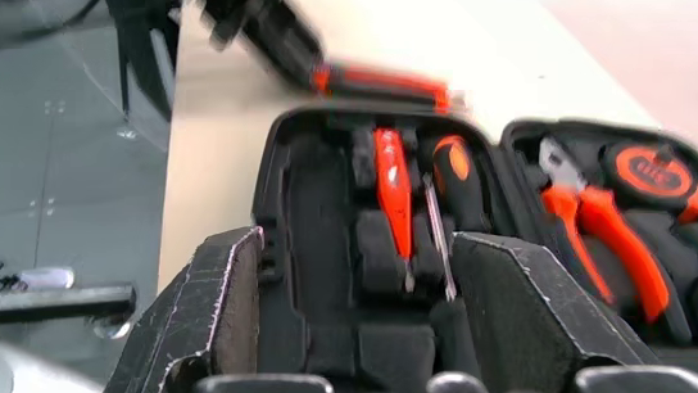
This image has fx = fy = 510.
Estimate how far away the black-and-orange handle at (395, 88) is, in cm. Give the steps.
Physical size ≈ 9.9 cm
Edge pixels: (312, 76), (449, 96)
Apparent size = √((449 − 312)² + (96 − 76)²) = 138 px
Depth = focal length × physical size / apparent size = 510 × 9.9 / 138 = 36.6 cm
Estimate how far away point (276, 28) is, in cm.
34.3
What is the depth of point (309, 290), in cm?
24.9
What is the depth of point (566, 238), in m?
0.27
